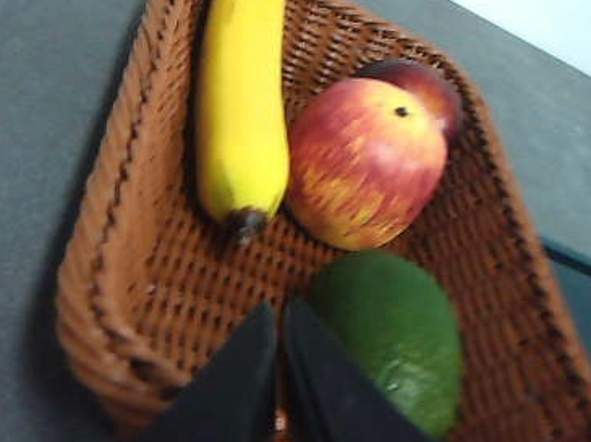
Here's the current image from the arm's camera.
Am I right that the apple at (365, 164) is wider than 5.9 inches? no
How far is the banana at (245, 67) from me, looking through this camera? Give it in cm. 32.2 centimetres
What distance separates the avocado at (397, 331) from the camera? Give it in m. 0.234 metres
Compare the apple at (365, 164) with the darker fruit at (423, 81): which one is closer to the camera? the apple
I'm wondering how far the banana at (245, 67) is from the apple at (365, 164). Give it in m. 0.069 metres
